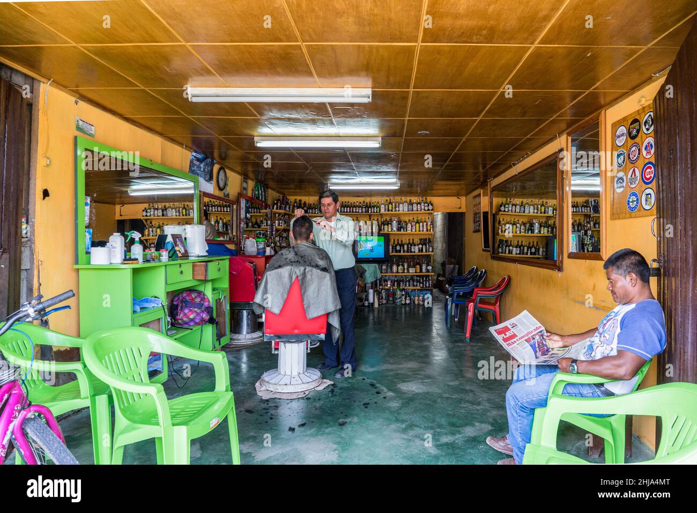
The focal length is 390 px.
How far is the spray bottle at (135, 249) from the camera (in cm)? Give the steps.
Opposite edges: (136, 231), (138, 263)
Actual size ≈ 27.9 cm
Size in the image = √((138 − 136)² + (263 − 231)²) = 32 px
Depth = focal length × actual size / size in the image = 390 × 27.9 / 32 = 340.0 cm
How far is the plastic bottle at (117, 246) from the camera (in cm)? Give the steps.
Opposite edges: (116, 232), (116, 264)
Actual size ≈ 25.3 cm
Size in the image = 264 − 232 = 32 px
Depth = focal length × actual size / size in the image = 390 × 25.3 / 32 = 308.3 cm
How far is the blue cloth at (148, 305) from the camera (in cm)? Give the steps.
Opposite edges: (132, 305), (164, 303)
Actual size ≈ 26.1 cm
Size in the image = √((164 − 132)² + (305 − 303)²) = 32 px
Depth = focal length × actual size / size in the image = 390 × 26.1 / 32 = 318.1 cm
